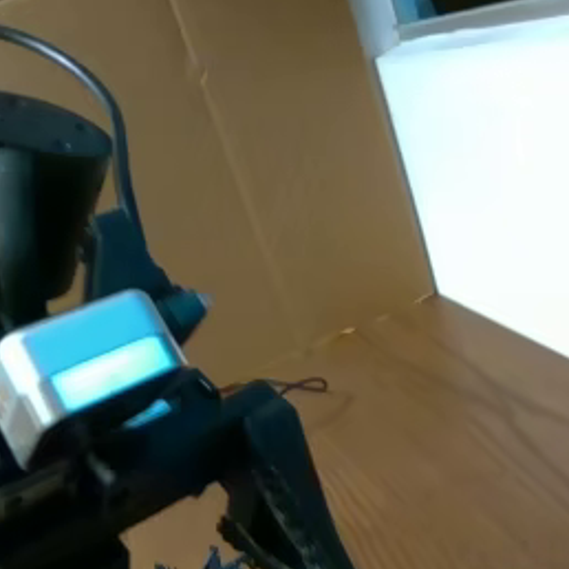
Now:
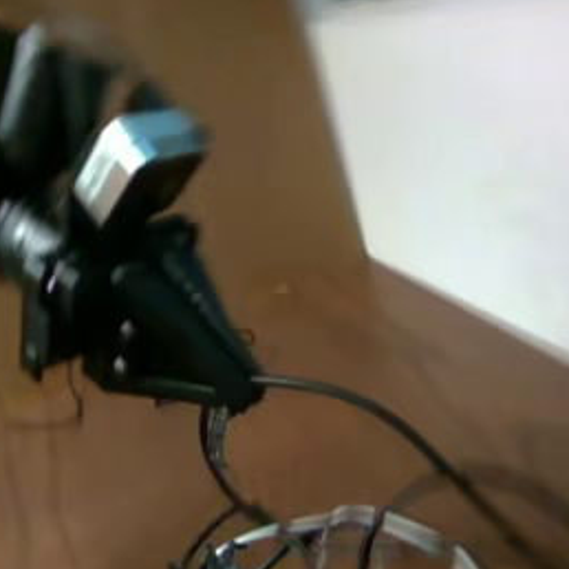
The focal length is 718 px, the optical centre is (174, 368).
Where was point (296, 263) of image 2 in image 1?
[363, 302]
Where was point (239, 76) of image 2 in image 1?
[303, 113]
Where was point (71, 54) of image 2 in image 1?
moved
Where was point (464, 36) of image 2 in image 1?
[556, 72]
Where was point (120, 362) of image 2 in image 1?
moved
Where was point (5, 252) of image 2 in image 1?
moved
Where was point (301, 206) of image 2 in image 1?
[368, 243]
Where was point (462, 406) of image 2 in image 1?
[561, 465]
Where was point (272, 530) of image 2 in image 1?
out of view
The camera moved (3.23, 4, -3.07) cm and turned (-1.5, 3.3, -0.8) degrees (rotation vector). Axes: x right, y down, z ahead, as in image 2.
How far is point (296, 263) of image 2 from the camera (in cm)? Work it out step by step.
In image 1: (363, 302)
Lens distortion: small
With the camera's turn undone = (363, 302) rotated by (1.5, -3.3, 0.8) degrees = (321, 286)
Parallax in x = 321 - 296 = 25 px
Pixels from centre = 321 - 174 = 147 px
Depth = (focal length * move right - pixels from centre * move ahead) / parallax = (718 * 3.23 - 147 * (-3.07)) / 25 = (2319.14 - (-451.29)) / 25 = 2770.43 / 25 = 110.8 cm
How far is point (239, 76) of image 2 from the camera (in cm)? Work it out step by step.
In image 1: (303, 113)
Lens distortion: small
With the camera's turn undone = (303, 113) rotated by (1.5, -3.3, 0.8) degrees = (265, 96)
Parallax in x = 265 - 239 = 26 px
Pixels from centre = 265 - 174 = 91 px
Depth = (focal length * move right - pixels from centre * move ahead) / parallax = (718 * 3.23 - 91 * (-3.07)) / 26 = (2319.14 - (-279.37)) / 26 = 2598.51 / 26 = 99.9 cm
